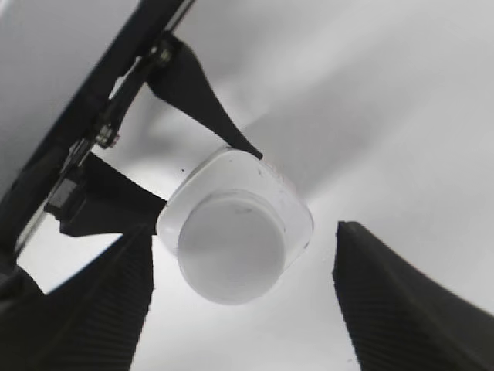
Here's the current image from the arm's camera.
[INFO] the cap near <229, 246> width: 3.8 cm.
